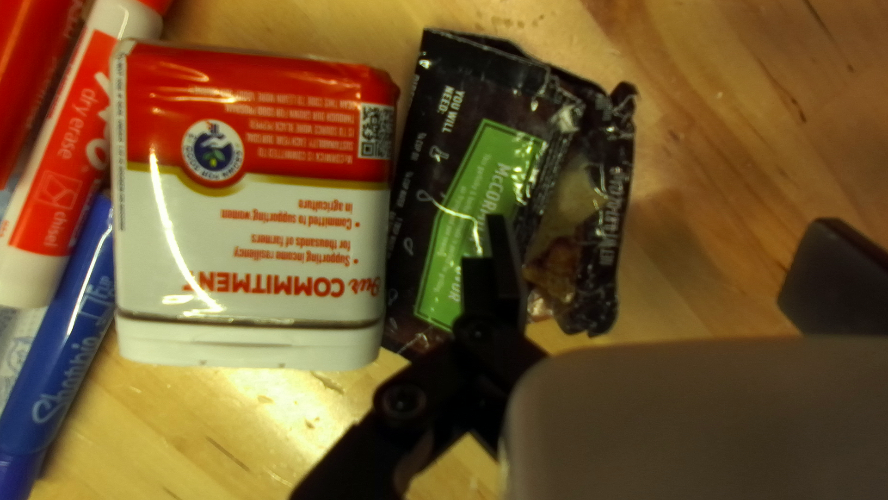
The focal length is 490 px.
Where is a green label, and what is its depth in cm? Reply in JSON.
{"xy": [497, 167], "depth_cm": 15.1}
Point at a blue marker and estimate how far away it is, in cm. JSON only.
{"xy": [78, 316], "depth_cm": 15.1}
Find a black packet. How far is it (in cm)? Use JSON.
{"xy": [519, 134], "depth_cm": 14.9}
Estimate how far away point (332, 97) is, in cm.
12.0
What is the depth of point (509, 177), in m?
0.151
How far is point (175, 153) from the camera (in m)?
0.119
